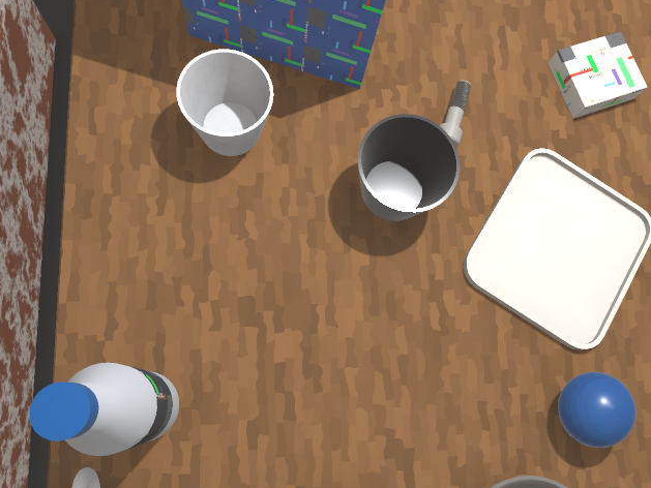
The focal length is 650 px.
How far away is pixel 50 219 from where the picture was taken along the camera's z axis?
4.705 feet

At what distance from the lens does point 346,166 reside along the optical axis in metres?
0.639

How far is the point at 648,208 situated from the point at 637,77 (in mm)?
138

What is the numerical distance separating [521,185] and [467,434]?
0.252 meters

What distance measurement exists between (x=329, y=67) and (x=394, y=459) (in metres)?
0.375

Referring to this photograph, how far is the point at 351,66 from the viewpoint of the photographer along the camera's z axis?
62.2 centimetres

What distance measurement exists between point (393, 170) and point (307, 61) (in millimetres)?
135

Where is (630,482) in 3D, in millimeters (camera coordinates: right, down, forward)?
(287, 225, 590)

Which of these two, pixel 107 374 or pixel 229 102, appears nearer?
pixel 107 374

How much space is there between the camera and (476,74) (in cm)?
67.5

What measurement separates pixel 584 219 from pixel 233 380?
1.247 feet

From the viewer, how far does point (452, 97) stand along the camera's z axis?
0.652m

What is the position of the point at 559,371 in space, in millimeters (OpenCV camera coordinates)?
(225, 123, 609)

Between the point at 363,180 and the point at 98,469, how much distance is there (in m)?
0.331

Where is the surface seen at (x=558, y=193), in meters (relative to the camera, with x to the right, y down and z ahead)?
(0.238, -0.051, 0.648)

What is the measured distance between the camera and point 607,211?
2.127 feet

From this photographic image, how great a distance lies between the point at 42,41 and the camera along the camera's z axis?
144.5 centimetres

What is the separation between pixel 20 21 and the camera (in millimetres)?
1316

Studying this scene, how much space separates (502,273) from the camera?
0.624 metres

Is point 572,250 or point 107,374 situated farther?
point 572,250
